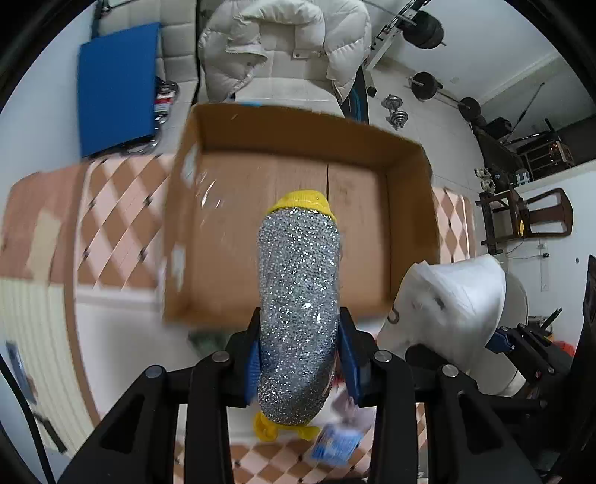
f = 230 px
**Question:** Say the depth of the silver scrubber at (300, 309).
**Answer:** 3.7 inches.

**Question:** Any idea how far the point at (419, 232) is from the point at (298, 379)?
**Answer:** 12.1 inches.

